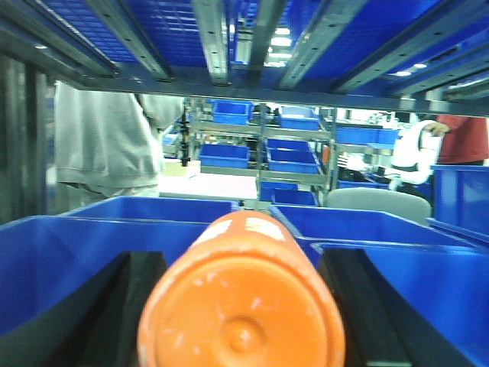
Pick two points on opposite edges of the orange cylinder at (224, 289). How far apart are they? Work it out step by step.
True span ≈ 4.4 cm
Edge pixels: (153, 289), (328, 289)
Span in pixels = 328 - 153 = 175 px
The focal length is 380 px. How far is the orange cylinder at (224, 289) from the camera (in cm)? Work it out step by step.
Depth = focal length × true span / span in pixels = 380 × 4.4 / 175 = 9.6 cm
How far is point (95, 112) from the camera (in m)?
1.369
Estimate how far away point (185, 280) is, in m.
0.094
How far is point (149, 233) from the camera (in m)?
0.616
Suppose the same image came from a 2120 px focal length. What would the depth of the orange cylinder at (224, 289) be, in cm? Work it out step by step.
Depth = focal length × true span / span in pixels = 2120 × 4.4 / 175 = 53.3 cm
